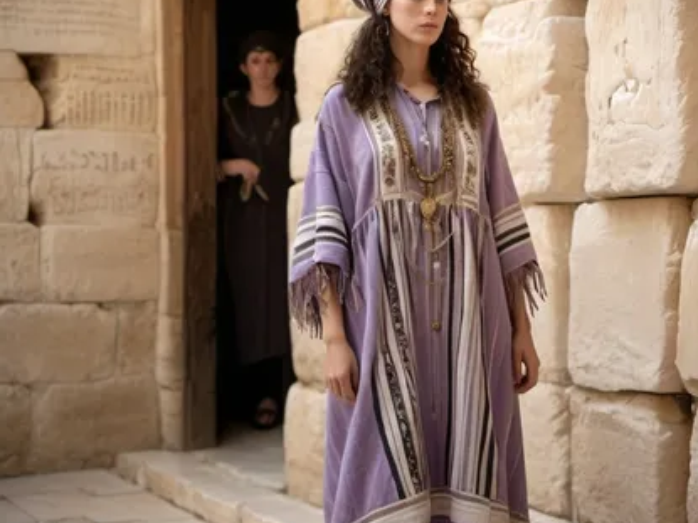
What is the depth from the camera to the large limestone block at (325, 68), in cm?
547.3
